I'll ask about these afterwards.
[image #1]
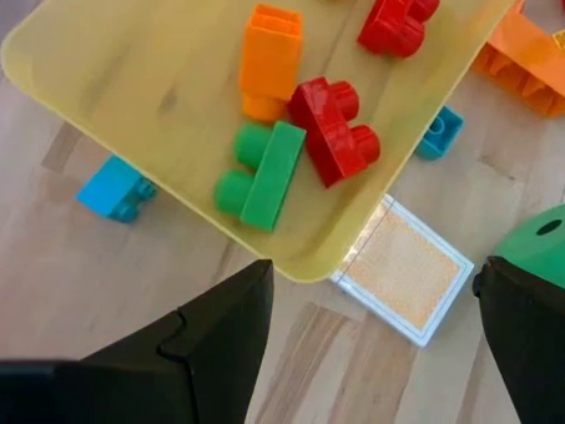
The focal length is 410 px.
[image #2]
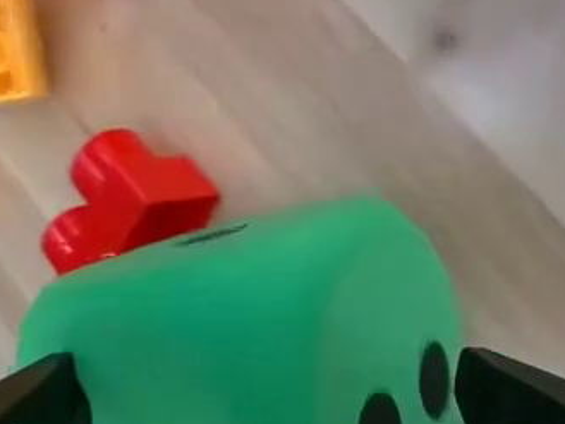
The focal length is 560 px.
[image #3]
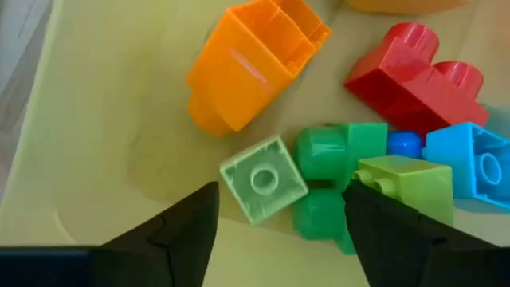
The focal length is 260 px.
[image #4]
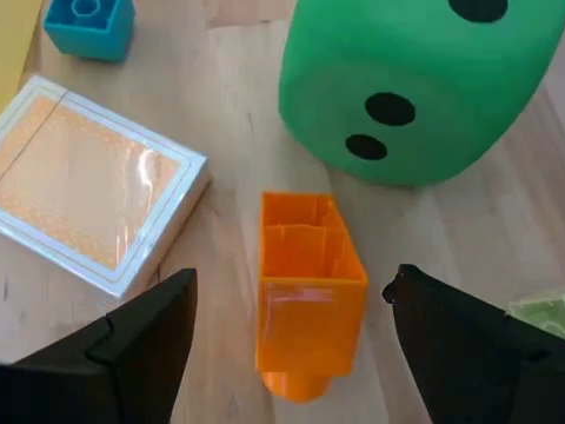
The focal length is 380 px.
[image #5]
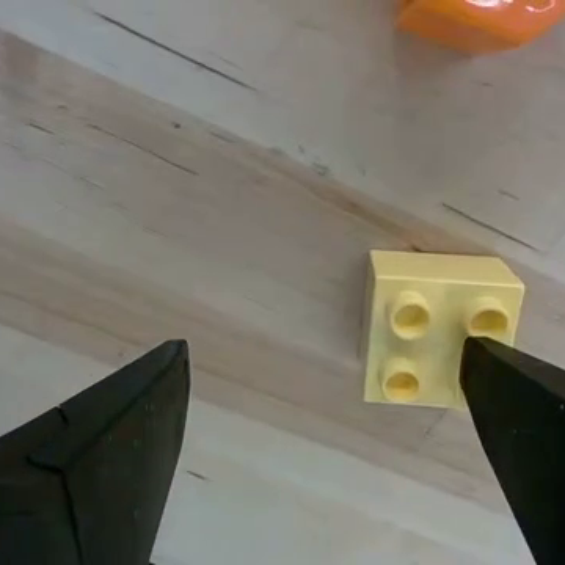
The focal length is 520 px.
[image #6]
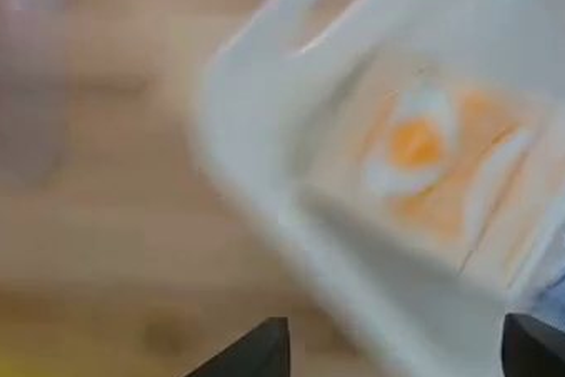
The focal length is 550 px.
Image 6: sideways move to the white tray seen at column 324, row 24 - 0.8 inches to the left.
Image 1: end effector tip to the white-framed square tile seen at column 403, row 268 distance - 6.2 inches.
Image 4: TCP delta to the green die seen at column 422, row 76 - 1.5 inches to the right, then 2.2 inches up, then 0.8 inches forward.
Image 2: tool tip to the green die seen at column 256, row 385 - 0.9 inches.
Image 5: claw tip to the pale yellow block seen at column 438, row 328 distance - 0.9 inches.
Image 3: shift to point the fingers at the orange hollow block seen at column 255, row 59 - 0.4 inches to the left, then 2.1 inches up.
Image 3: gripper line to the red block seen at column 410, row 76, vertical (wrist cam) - 1.8 inches up.
